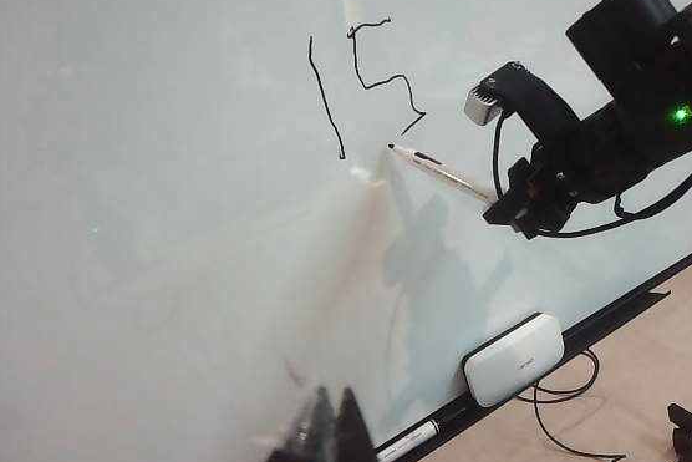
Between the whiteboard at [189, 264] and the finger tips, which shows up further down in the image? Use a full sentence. The finger tips are further down in the image.
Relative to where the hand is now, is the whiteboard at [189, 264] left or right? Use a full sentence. With the gripper as reference, the whiteboard at [189, 264] sits to the left.
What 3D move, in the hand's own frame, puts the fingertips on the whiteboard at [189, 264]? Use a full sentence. Using the gripper's own axes, the move from the fingertips to the whiteboard at [189, 264] is 0.165 m left, 0.222 m down and 0.330 m forward.
